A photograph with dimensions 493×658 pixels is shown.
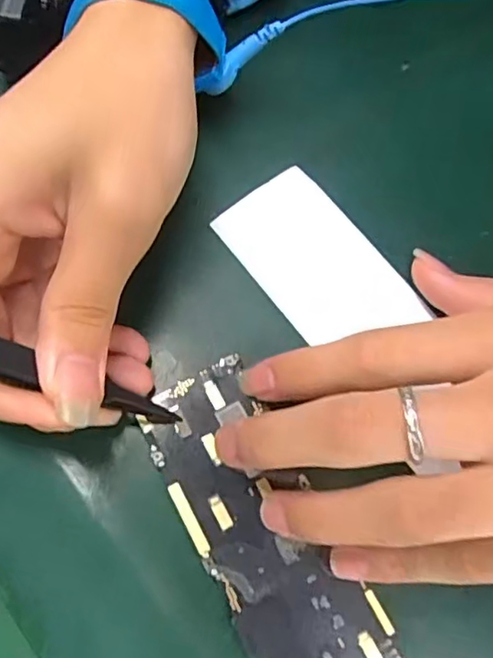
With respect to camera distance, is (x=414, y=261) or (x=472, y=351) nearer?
(x=472, y=351)

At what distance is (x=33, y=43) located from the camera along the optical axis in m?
0.225

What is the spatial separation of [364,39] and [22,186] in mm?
180

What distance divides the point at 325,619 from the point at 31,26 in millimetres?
238

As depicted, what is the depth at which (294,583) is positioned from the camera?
0.669 feet

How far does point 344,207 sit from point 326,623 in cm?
15.2

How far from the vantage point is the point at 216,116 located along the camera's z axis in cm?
24.9

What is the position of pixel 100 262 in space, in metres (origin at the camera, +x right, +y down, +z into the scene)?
(-0.043, -0.019, 0.169)

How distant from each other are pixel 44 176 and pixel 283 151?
0.395 ft

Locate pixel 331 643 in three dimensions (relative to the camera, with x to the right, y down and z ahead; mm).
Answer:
(26, 100, 201)

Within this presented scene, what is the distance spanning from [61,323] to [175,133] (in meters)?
0.067

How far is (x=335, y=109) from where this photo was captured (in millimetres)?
261

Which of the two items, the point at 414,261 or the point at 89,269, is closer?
the point at 89,269

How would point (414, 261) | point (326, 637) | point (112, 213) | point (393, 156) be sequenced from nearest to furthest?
point (112, 213) < point (326, 637) < point (414, 261) < point (393, 156)

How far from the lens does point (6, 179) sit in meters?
0.155

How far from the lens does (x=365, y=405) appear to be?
178 millimetres

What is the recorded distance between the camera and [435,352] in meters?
0.182

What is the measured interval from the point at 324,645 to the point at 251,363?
94 mm

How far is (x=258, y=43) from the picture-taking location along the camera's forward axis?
22.6 centimetres

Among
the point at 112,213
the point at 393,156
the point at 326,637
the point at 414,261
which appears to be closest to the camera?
the point at 112,213

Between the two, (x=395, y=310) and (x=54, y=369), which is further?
(x=395, y=310)

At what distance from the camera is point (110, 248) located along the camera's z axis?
0.552 ft

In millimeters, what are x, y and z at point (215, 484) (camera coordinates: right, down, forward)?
(-11, 53, 210)
